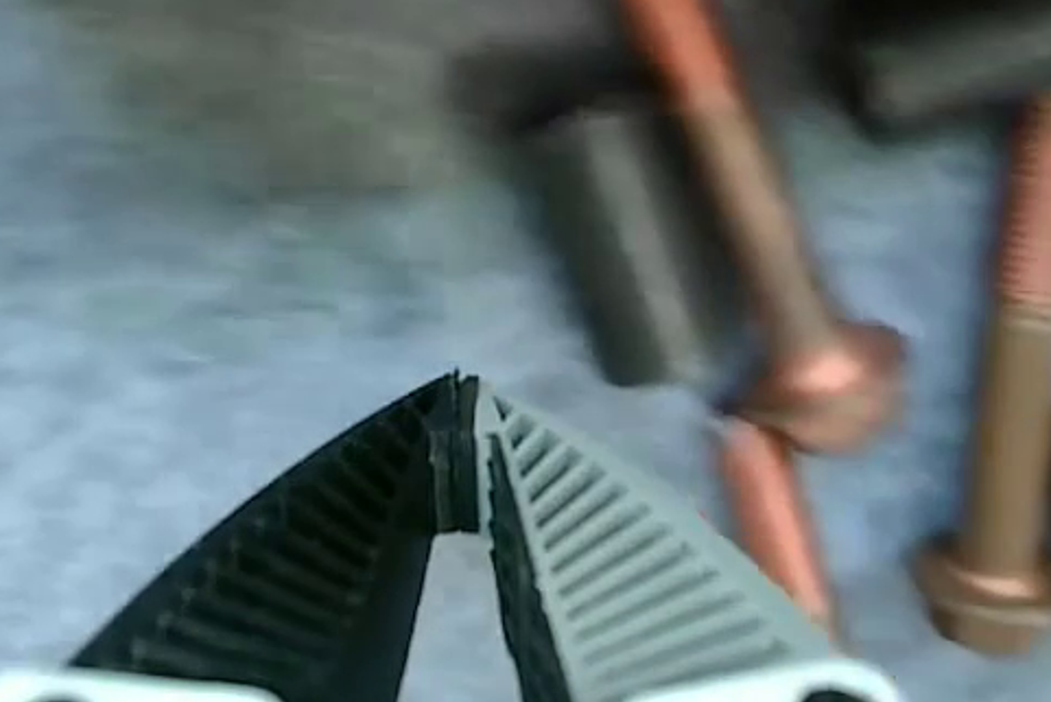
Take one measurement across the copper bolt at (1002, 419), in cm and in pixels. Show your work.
True span ~ 6.0 cm
Endpoints: (995, 652), (1010, 178)
Span in pixels = sqrt((1010 - 995)**2 + (652 - 178)**2) = 474 px
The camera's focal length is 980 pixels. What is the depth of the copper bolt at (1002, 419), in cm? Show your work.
Distance = focal length * true span / span in pixels = 980 * 6.0 / 474 = 12.4 cm
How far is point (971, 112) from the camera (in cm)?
10.3
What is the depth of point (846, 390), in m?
0.112
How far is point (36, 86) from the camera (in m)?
0.117
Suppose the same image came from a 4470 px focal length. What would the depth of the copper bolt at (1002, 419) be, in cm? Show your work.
Distance = focal length * true span / span in pixels = 4470 * 6.0 / 474 = 56.6 cm
